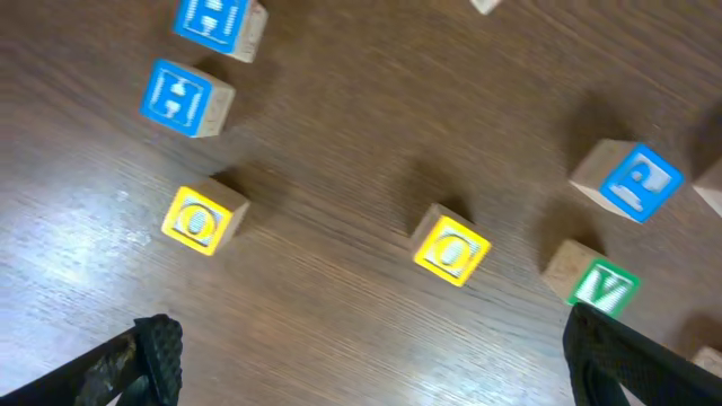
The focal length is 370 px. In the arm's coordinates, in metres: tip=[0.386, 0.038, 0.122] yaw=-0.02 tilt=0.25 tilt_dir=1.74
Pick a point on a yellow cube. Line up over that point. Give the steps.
Yellow cube: pixel (207, 212)
Spot straight below the gripper: (371, 214)
Error right in the image ≈ -0.087 m
Error up in the image ≈ 0.006 m
Image right, in the arm's axes = (cos(yaw), sin(yaw)) = (cos(-0.02), sin(-0.02)) = (1.000, -0.020)
Image up, in the arm's axes = (-sin(yaw), cos(yaw)) = (0.020, 1.000)
Move = error right × image right + error up × image up = -0.087 × (1.000, -0.020) + 0.006 × (0.020, 1.000) = (-0.087, 0.008) m
New position = tip + move = (0.386, 0.038) + (-0.087, 0.008) = (0.299, 0.046) m
Distance to move = √((-0.087)² + 0.008²) = 0.087 m
Lined up before moving (within 0.02 m)? 0.087 ≥ 0.02, so no
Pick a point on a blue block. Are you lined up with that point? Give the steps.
Blue block: pixel (645, 179)
Spot straight below the gripper: (371, 214)
Error right in the image ≈ 0.138 m
Error up in the image ≈ 0.029 m
Image right, in the arm's axes = (cos(yaw), sin(yaw)) = (cos(-0.02), sin(-0.02)) = (1.000, -0.020)
Image up, in the arm's axes = (-sin(yaw), cos(yaw)) = (0.020, 1.000)
Move = error right × image right + error up × image up = 0.138 × (1.000, -0.020) + 0.029 × (0.020, 1.000) = (0.139, 0.026) m
New position = tip + move = (0.386, 0.038) + (0.139, 0.026) = (0.525, 0.064) m
Distance to move = √(0.139² + 0.026²) = 0.141 m
Lined up (within 0.02 m)? 0.141 ≥ 0.02, so no
